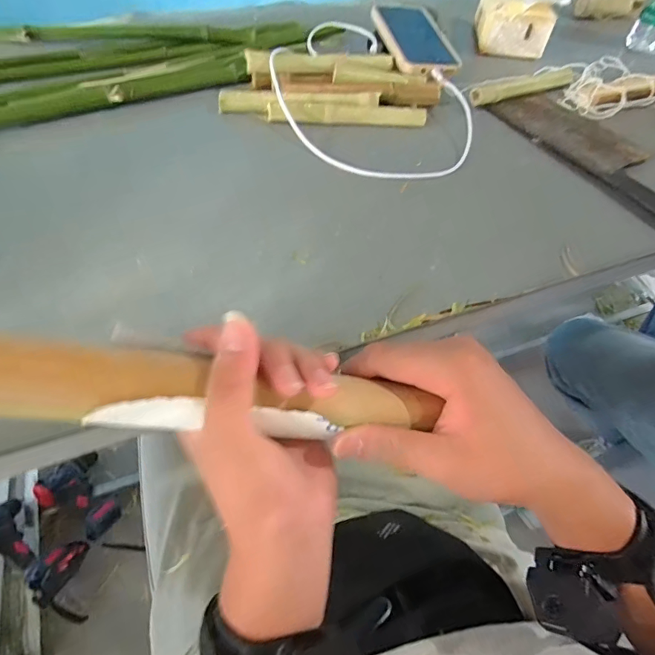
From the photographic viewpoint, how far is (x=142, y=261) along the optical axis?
359mm

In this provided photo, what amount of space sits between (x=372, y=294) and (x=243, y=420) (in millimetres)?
176

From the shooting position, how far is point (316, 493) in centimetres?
22.8

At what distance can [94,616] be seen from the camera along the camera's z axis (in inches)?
34.67

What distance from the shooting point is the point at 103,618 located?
886mm

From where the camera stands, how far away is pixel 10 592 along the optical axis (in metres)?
0.86

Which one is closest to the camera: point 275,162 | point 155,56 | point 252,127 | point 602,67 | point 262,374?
point 262,374

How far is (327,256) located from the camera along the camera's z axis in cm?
36.7

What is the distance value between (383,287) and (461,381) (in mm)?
138

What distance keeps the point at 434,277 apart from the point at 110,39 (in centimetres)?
55.6

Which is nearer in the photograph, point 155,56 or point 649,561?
point 649,561

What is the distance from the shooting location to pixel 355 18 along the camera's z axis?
66.0 centimetres

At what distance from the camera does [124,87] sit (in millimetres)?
487

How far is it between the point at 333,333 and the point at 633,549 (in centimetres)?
22.0

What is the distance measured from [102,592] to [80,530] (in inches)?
5.33

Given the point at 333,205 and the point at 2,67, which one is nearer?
the point at 333,205

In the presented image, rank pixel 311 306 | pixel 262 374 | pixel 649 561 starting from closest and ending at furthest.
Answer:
pixel 262 374
pixel 649 561
pixel 311 306

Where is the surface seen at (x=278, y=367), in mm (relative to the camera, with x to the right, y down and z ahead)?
(-24, 20, 214)

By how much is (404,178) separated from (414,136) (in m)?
0.08

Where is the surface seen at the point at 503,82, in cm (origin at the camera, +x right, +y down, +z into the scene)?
(21.0, -29.3, 51.5)

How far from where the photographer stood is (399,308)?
331 millimetres

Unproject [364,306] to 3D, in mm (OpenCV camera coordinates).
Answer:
(29, -16, 334)
